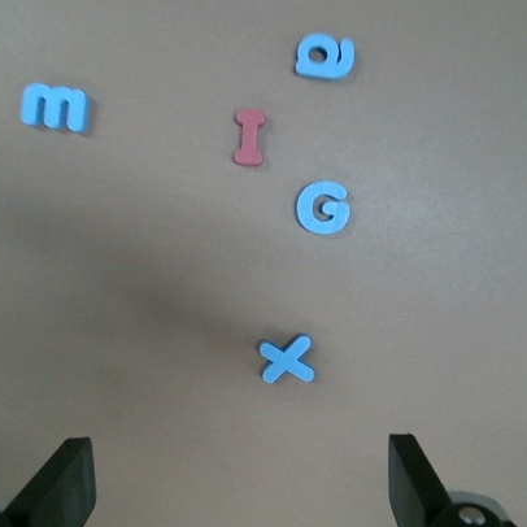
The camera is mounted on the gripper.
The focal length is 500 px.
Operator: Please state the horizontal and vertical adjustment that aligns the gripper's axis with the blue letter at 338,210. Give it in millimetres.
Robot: 49 to the right and 74 up
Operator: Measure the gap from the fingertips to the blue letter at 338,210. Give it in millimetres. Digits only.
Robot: 168
